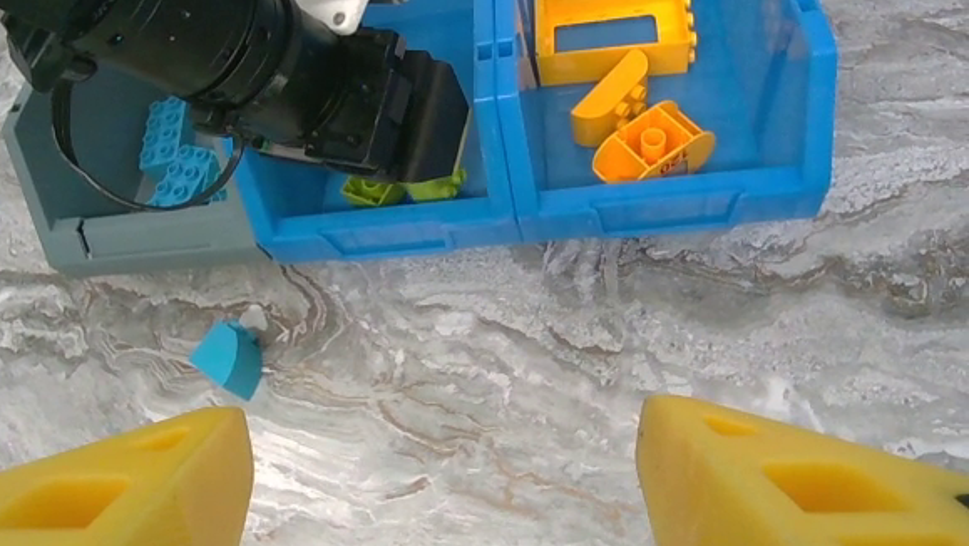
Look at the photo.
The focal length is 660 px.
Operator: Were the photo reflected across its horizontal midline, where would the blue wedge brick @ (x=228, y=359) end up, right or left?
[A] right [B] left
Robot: B
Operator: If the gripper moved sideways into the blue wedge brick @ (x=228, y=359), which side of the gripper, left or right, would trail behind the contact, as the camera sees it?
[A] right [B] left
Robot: A
